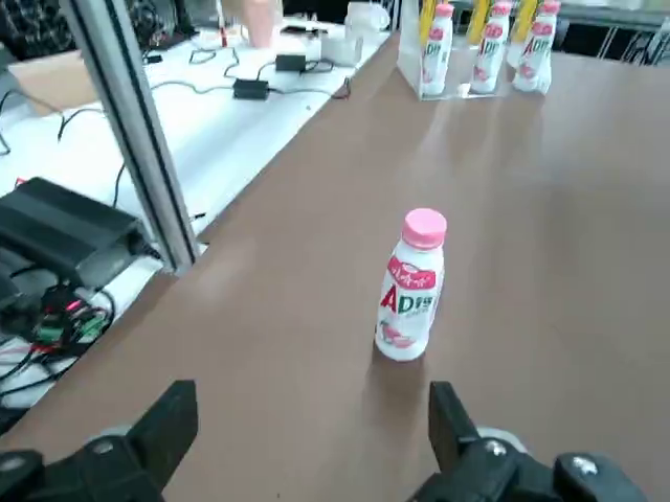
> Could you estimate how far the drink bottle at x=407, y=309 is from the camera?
About 16.8 inches.
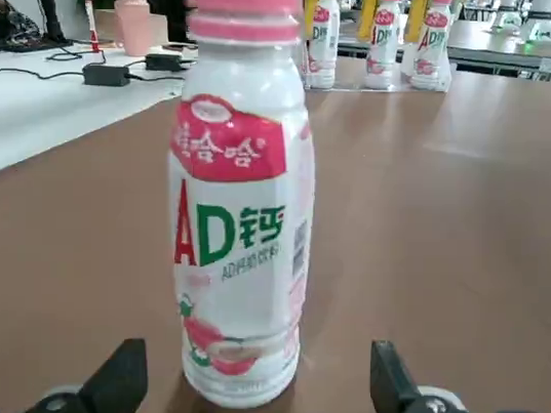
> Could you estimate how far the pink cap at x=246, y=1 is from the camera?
About 5.0 inches.
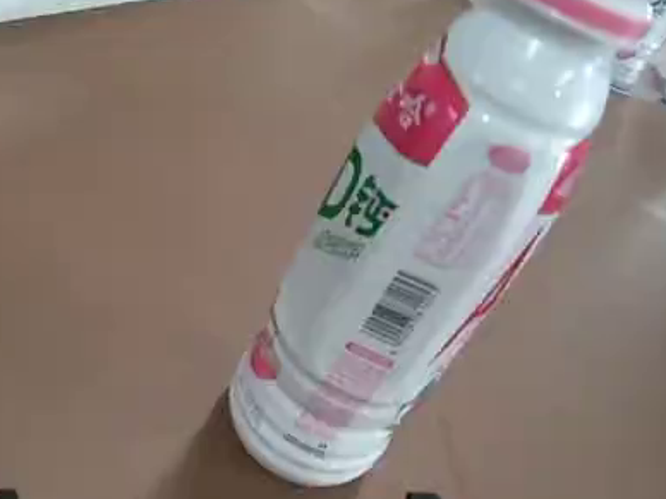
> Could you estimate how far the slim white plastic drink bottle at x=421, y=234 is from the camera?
About 7.3 inches.
